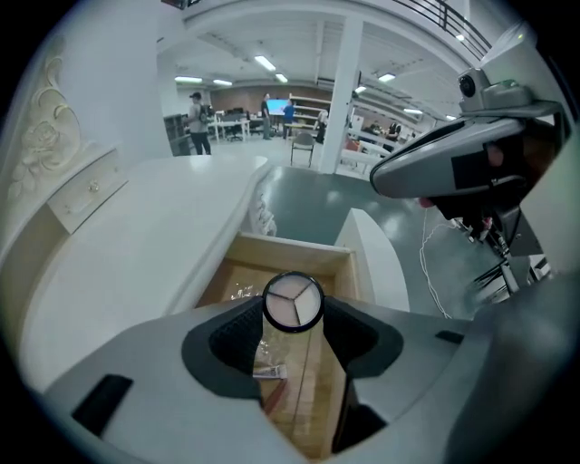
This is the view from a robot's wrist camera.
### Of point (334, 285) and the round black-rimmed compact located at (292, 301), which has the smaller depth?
The round black-rimmed compact located at (292, 301).

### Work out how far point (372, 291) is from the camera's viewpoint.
Roughly 12cm.

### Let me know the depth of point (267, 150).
Roughly 333cm.

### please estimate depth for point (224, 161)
Roughly 23cm.

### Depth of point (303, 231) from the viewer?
Roughly 133cm.

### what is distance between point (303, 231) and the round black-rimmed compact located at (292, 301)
Roughly 124cm.

